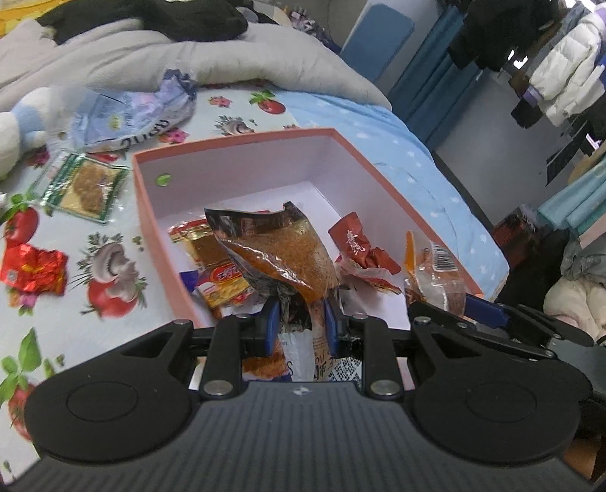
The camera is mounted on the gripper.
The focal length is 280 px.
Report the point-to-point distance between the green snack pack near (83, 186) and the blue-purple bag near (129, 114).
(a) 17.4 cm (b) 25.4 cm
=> a
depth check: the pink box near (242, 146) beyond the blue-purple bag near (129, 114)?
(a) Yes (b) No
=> b
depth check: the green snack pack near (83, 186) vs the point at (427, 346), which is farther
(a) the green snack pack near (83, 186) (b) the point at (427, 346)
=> a
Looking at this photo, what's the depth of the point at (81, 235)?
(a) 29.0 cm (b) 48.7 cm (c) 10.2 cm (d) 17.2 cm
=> a
